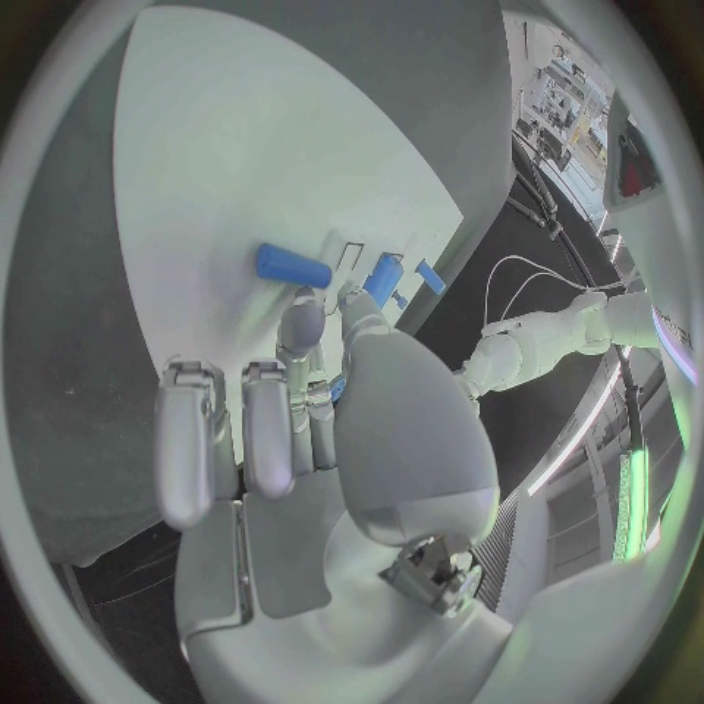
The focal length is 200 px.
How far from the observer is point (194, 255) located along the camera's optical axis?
0.07 m

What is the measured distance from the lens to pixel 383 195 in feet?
0.42

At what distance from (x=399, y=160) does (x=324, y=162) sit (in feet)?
0.21

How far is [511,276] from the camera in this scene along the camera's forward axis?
0.53m

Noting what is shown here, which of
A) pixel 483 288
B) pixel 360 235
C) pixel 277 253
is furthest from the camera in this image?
pixel 483 288

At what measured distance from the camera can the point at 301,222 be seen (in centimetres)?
9.9

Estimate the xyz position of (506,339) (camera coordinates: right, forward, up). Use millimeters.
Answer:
(316, 309, 17)

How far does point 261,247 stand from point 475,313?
0.75 metres

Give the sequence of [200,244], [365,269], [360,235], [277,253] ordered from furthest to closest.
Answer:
[365,269] > [360,235] > [277,253] > [200,244]

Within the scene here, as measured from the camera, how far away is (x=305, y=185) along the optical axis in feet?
0.28

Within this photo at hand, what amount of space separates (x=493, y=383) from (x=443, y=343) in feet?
1.44

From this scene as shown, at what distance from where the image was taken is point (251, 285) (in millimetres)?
103

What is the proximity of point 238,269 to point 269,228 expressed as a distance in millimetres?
23

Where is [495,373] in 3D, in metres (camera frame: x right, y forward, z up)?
(0.291, 0.317, -0.035)

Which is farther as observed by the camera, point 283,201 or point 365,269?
point 365,269

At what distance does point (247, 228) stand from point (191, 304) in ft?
0.14

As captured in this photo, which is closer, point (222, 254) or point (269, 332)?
point (222, 254)

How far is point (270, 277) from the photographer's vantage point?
0.317 ft

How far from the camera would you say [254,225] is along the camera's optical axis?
0.08 m

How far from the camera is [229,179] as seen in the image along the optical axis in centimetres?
6.0

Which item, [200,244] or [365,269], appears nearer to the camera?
[200,244]

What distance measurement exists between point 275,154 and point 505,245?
0.77 m

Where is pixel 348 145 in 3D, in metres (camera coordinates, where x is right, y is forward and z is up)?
(0.002, 0.084, 0.088)
